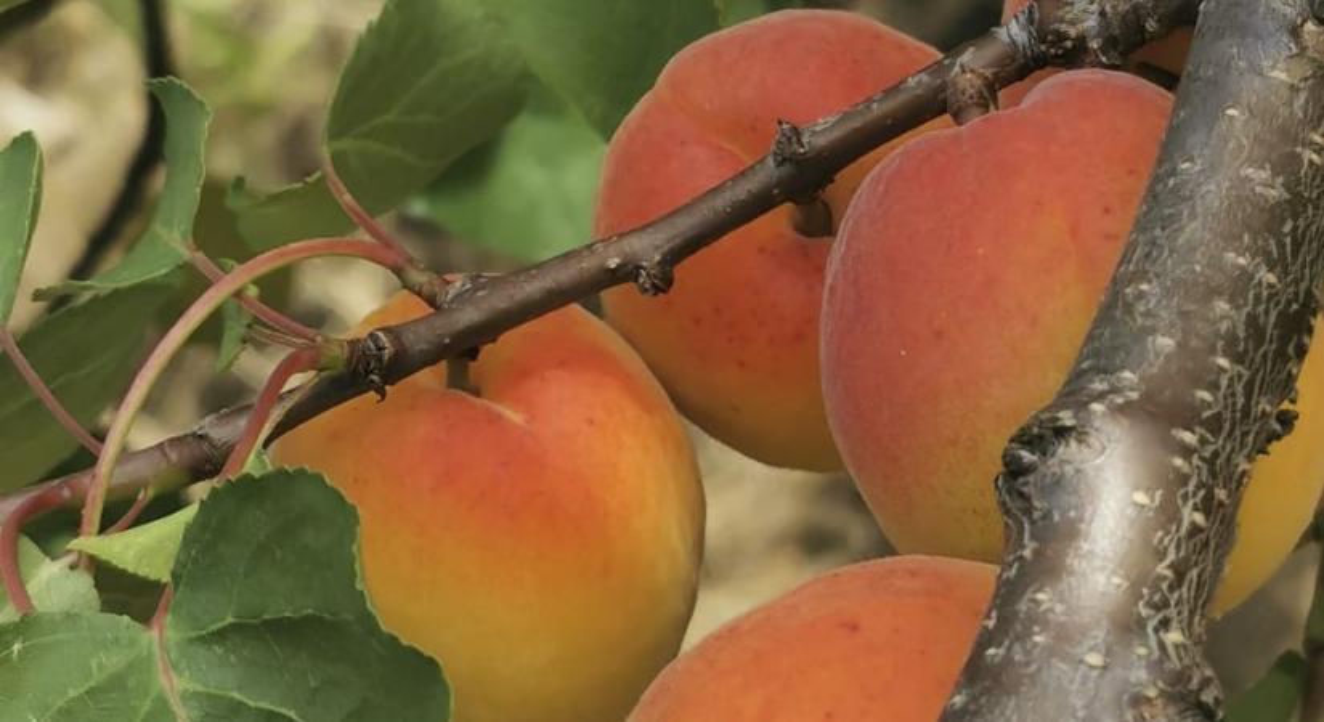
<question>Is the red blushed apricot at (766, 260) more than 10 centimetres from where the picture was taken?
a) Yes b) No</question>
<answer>a</answer>
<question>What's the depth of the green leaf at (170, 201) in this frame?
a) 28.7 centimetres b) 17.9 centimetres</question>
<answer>a</answer>
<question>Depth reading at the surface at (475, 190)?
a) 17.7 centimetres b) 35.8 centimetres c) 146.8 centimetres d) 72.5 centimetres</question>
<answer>b</answer>
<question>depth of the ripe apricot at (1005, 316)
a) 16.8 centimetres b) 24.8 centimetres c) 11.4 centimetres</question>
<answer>b</answer>
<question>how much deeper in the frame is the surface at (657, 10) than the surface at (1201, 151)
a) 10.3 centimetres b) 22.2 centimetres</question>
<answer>a</answer>
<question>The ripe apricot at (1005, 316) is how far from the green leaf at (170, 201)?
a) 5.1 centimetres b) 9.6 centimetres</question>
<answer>b</answer>
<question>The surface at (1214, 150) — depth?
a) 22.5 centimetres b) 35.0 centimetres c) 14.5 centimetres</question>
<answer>a</answer>
